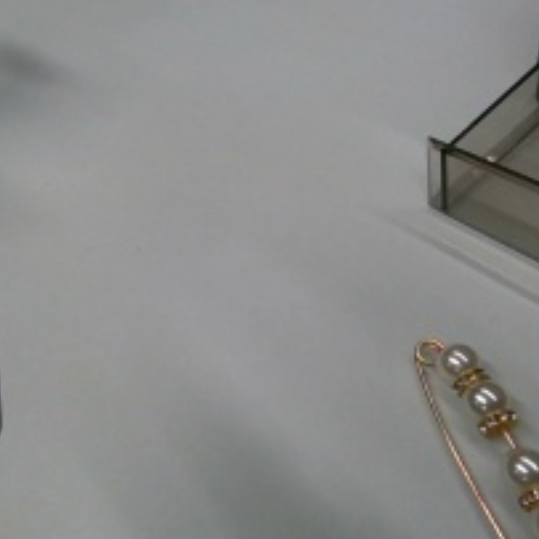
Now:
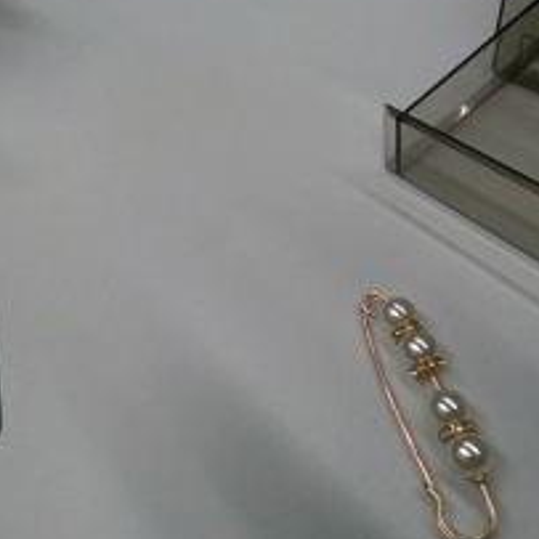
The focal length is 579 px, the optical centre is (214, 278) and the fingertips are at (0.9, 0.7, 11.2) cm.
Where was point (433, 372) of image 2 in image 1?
[505, 428]
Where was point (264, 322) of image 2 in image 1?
[307, 374]
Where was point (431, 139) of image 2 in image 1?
[480, 171]
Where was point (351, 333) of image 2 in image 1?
[406, 385]
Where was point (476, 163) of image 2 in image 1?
[533, 193]
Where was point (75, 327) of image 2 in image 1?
[94, 376]
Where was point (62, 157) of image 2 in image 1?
[85, 205]
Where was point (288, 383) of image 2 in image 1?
[338, 442]
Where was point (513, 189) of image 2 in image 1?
out of view
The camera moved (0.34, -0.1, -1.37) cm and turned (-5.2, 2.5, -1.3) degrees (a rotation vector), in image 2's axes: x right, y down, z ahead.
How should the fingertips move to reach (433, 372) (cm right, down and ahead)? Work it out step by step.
Same point in image 1: (505, 428)
Lens distortion: small
With the camera's turn undone = (505, 428) rotated by (5.2, -2.5, 1.3) degrees = (466, 377)
Parallax in x = 466 - 433 = 33 px
Pixels from centre = 466 - 214 = 252 px
Depth = (focal length × move right - pixels from centre × move ahead) / parallax = (579 × 0.34 - 252 × (-1.37)) / 33 = (196.86 - (-345.24)) / 33 = 542.1 / 33 = 16.4 cm
Right of the camera = (x - centre x) × depth / focal length = (433 - 214) × 16.4 / 579 = 6.2 cm
Down from the camera = (y - centre y) × depth / focal length = (372 - 278) × 16.4 / 579 = 2.7 cm
Offset = (right, down, depth) - fingertips = (6.2, 2.7, 16.4) - (0.9, 0.7, 11.2) = (5.3, 2.0, 5.2) cm
Between the fingers? no
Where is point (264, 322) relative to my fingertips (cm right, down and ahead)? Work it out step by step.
Same point in image 1: (307, 374)
Lens distortion: small
With the camera's turn undone = (307, 374) rotated by (5.2, -2.5, 1.3) degrees = (279, 322)
Parallax in x = 279 - 264 = 15 px
Pixels from centre = 279 - 214 = 65 px
Depth = (focal length × move right - pixels from centre × move ahead) / parallax = (579 × 0.34 - 65 × (-1.37)) / 15 = (196.86 - (-89.05)) / 15 = 285.91 / 15 = 19.1 cm
Right of the camera = (x - centre x) × depth / focal length = (264 - 214) × 19.1 / 579 = 1.6 cm
Down from the camera = (y - centre y) × depth / focal length = (322 - 278) × 19.1 / 579 = 1.5 cm
Offset = (right, down, depth) - fingertips = (1.6, 1.5, 19.1) - (0.9, 0.7, 11.2) = (0.7, 0.8, 7.9) cm
Between the fingers? no
